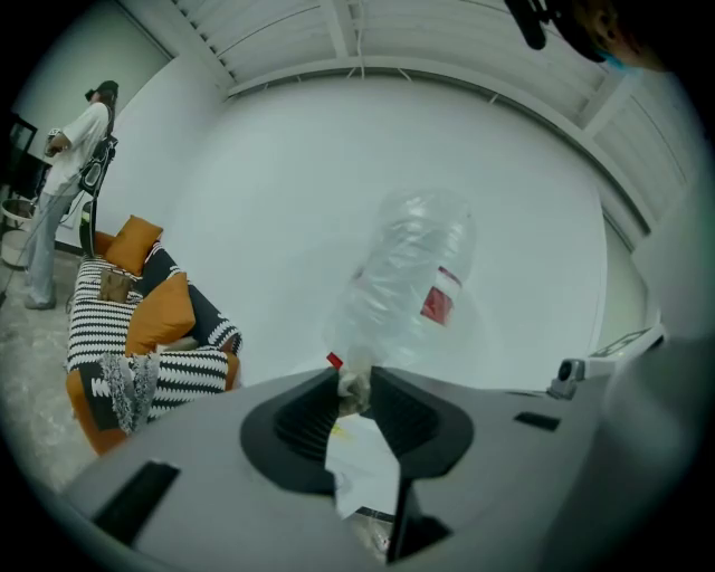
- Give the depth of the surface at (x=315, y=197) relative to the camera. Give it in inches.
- 28 inches
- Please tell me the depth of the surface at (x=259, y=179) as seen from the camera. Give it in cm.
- 81 centimetres
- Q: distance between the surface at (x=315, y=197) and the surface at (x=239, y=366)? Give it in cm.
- 87 centimetres
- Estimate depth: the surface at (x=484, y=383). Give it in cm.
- 47 centimetres
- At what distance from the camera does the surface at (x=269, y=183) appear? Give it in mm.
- 784 millimetres
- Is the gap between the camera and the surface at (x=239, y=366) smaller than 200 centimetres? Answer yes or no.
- yes
